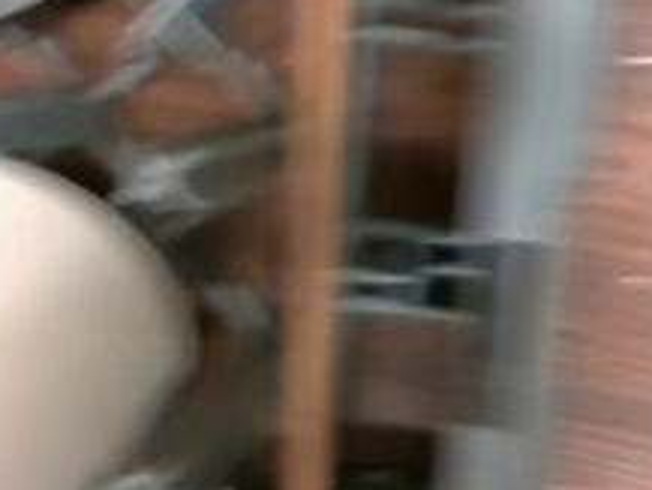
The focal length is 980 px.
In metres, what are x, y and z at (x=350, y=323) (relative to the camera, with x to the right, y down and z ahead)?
(0.007, 0.020, 0.252)

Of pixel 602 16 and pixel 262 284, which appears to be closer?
pixel 602 16

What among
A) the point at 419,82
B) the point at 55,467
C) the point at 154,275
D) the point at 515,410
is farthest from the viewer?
the point at 419,82

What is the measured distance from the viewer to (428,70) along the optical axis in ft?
0.774

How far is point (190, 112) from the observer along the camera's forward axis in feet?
0.828

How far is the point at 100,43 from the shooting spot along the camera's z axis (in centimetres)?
25.6

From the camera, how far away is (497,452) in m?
0.147

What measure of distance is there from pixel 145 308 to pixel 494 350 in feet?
0.281

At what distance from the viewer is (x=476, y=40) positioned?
0.733ft

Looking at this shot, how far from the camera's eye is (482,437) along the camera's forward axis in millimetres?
146

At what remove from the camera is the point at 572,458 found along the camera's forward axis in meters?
0.249

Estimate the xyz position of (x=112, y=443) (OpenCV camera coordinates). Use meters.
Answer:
(-0.040, 0.039, 0.201)

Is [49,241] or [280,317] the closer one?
[49,241]

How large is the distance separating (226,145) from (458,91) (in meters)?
0.059

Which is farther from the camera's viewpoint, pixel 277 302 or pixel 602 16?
pixel 277 302

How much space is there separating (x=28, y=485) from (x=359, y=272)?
91 millimetres

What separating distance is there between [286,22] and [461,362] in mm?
95

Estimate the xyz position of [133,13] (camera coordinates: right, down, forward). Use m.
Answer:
(-0.046, -0.057, 0.252)

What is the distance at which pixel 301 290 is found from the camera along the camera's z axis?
8.66 inches

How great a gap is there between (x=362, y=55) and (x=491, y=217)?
0.109m

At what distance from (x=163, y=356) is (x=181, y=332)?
1.0cm

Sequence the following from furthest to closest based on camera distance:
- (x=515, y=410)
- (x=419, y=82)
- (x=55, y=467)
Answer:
(x=419, y=82), (x=55, y=467), (x=515, y=410)

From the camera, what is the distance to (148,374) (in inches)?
8.24
